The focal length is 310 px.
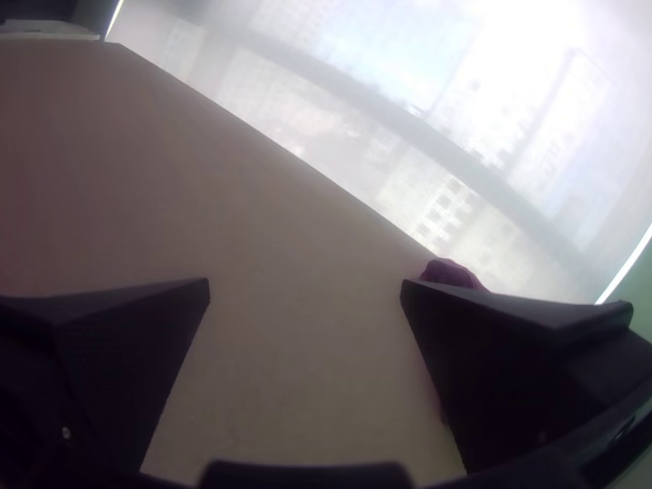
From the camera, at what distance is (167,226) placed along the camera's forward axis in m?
0.254

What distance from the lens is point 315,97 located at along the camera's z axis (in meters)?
0.656

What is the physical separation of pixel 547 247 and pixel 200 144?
28.65 inches

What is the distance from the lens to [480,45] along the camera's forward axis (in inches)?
19.46

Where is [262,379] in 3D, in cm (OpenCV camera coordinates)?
(-4.2, 9.3, 19.5)

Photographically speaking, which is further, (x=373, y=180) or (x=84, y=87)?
(x=373, y=180)

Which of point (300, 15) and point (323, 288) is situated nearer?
point (323, 288)

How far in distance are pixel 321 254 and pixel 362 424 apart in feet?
0.652

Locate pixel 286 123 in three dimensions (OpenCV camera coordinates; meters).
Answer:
(-0.093, -0.288, 0.700)

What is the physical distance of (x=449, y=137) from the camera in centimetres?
58.8

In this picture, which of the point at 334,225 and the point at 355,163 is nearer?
the point at 334,225

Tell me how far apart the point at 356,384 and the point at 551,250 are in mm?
609

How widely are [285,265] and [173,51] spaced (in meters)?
0.862

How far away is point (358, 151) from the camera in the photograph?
0.666m

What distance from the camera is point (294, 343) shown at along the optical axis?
23.5cm

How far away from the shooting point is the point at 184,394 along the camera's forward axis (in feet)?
0.514

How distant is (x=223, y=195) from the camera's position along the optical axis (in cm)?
34.1
